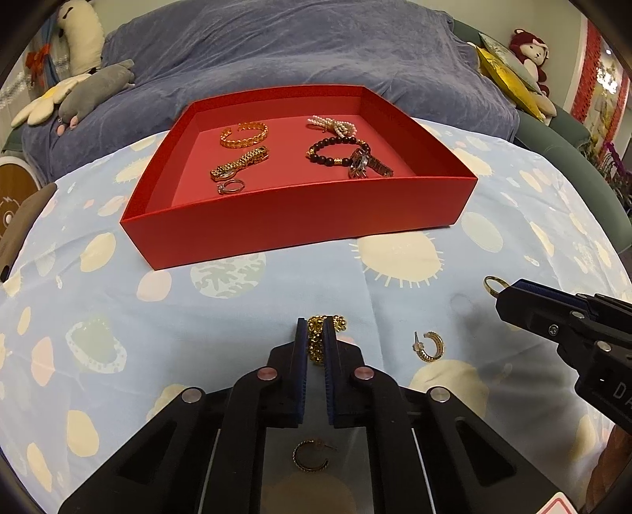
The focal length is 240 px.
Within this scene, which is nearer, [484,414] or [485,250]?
[484,414]

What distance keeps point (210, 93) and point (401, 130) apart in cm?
64.8

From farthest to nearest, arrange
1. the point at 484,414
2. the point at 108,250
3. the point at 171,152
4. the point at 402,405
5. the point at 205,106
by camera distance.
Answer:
the point at 205,106, the point at 171,152, the point at 108,250, the point at 484,414, the point at 402,405

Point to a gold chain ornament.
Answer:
[316, 335]

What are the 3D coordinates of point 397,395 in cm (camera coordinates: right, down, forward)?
(2.5, 4.1, 6.6)

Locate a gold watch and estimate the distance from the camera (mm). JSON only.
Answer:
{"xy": [239, 163], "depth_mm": 214}

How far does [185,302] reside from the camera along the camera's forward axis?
13.4 cm

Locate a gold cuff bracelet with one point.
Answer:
(244,134)

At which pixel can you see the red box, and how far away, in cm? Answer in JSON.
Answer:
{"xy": [300, 213], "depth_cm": 13.8}

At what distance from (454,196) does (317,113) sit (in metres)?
0.24

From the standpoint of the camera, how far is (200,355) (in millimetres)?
116

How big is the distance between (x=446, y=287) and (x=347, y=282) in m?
0.07

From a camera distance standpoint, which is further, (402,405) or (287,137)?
(287,137)

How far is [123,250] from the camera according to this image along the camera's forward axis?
15.4 cm

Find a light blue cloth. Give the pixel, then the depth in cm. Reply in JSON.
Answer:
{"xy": [166, 316], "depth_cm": 12.7}

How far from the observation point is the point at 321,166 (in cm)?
22.1

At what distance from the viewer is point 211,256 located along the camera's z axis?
149mm

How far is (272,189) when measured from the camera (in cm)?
12.0

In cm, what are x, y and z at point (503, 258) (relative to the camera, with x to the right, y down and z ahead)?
(16.0, -0.6, 16.7)

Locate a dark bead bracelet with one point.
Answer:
[336,152]

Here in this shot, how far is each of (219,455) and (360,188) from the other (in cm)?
13.5

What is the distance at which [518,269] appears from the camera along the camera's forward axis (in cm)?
16.1

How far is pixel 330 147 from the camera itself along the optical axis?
0.801ft
